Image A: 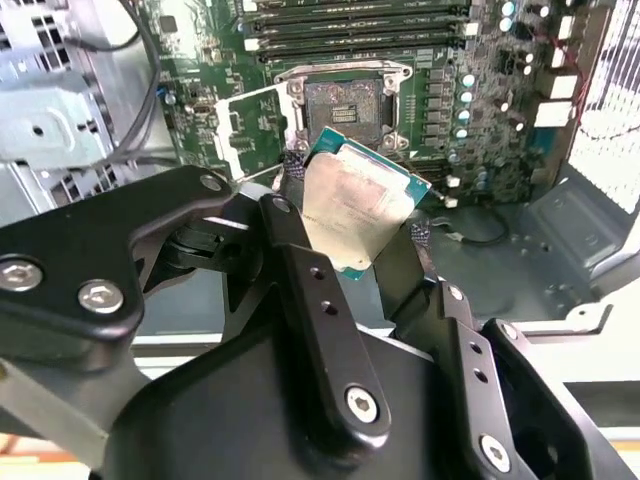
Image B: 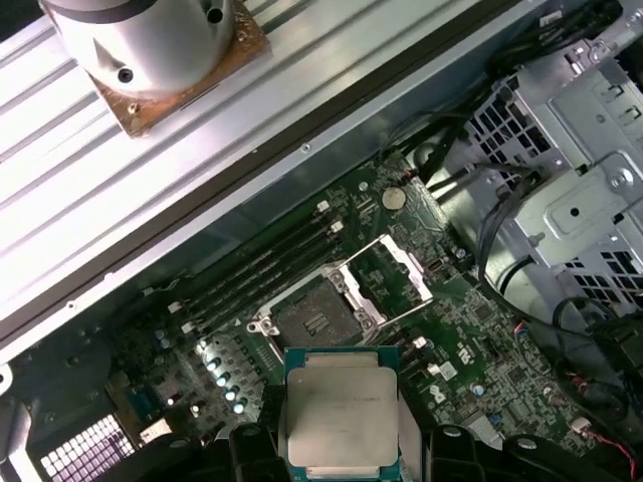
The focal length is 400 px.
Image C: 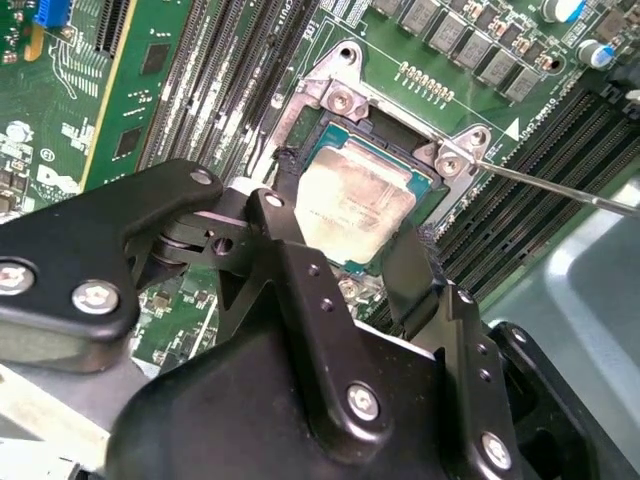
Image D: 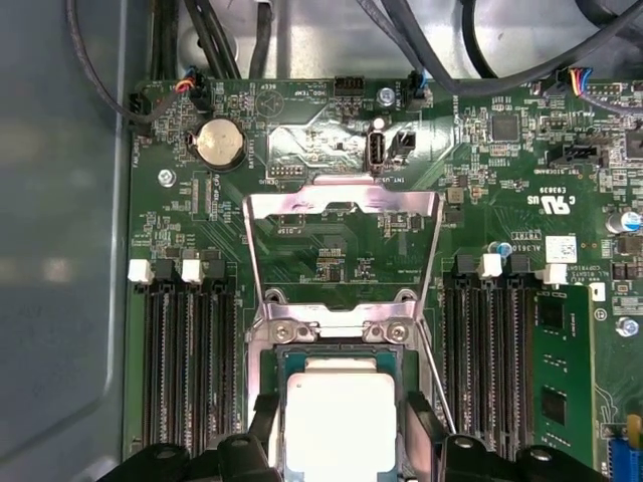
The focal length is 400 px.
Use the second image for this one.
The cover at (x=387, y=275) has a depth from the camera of 33.9 cm.
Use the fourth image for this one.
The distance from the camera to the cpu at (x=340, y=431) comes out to 15.5 cm.
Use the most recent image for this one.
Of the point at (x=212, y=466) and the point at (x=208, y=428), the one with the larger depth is the point at (x=208, y=428).
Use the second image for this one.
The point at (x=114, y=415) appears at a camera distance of 29.8 cm.
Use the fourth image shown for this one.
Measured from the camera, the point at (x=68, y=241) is 13.5 cm away.
